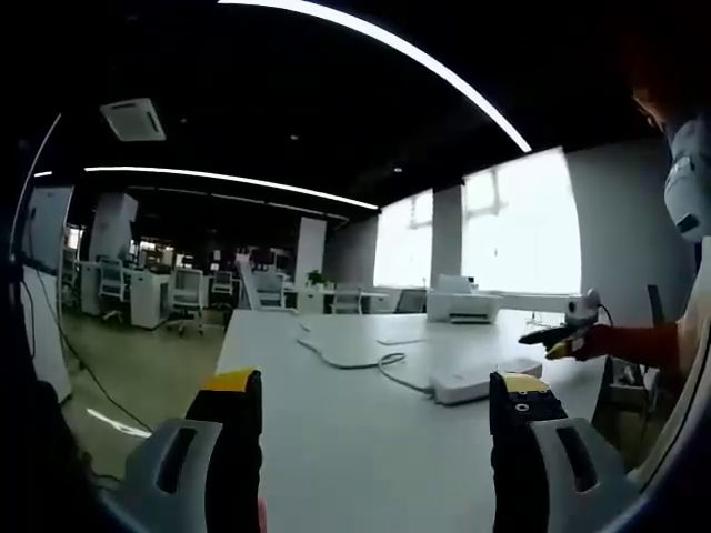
depth from camera for the surface at x=508, y=219
Answer:
263cm
Which is farther from the spot the photo was taken from, the surface at x=194, y=345 or the surface at x=547, y=335?
Answer:
The surface at x=194, y=345
What depth would a depth sensor at the camera report for the surface at x=432, y=389?
Answer:
35cm
camera to the surface at x=424, y=203 longer than camera to the surface at x=451, y=423? (yes/no)
Answer:
Yes
